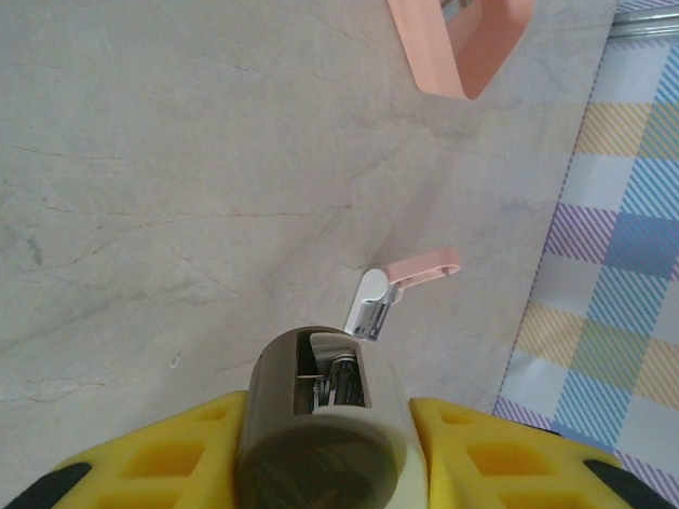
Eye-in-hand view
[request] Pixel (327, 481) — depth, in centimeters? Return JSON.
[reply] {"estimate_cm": 7.1}
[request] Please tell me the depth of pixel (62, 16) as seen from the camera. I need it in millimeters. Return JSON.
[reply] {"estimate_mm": 166}
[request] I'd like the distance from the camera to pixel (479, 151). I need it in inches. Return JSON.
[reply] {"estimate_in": 17.6}
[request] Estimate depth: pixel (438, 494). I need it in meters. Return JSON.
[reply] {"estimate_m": 0.068}
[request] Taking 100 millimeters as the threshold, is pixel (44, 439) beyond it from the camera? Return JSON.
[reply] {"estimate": true}
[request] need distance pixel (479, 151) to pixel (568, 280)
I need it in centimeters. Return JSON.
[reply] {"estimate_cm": 38.0}
